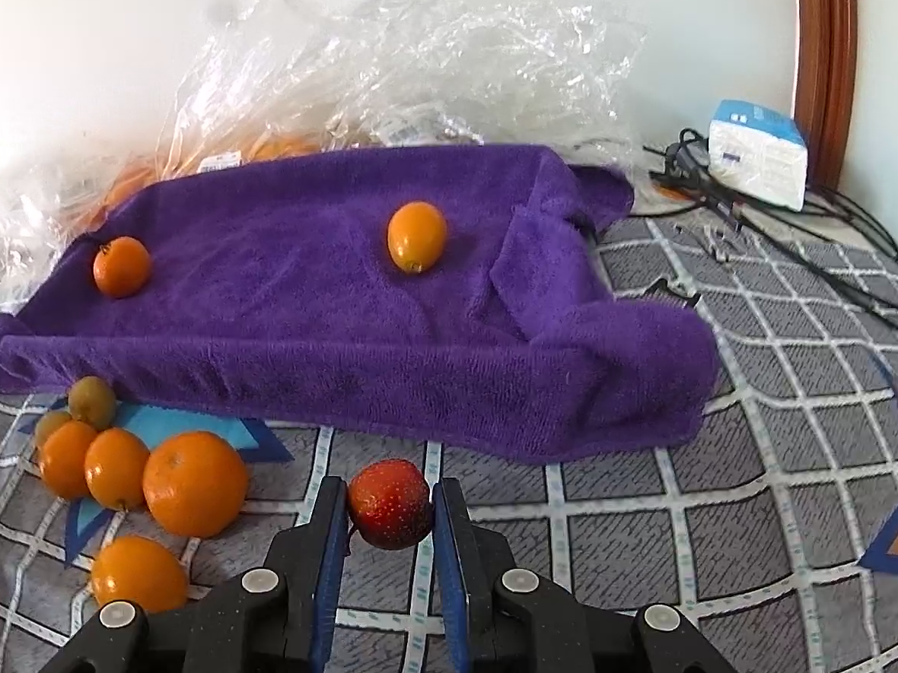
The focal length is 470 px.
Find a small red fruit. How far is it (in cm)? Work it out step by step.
Position in the image: (390, 505)
Endpoints: (382, 460), (396, 549)
Span in pixels = sqrt((396 - 382)**2 + (549 - 460)**2) = 90 px
True span ~ 2.2 cm
Depth = focal length * true span / span in pixels = 470 * 2.2 / 90 = 11.5 cm
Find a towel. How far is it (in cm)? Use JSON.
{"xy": [276, 306], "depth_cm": 24.1}
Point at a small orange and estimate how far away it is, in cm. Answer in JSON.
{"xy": [196, 480], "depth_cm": 14.7}
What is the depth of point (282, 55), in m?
0.35
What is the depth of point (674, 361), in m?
0.14
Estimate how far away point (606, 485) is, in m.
0.14
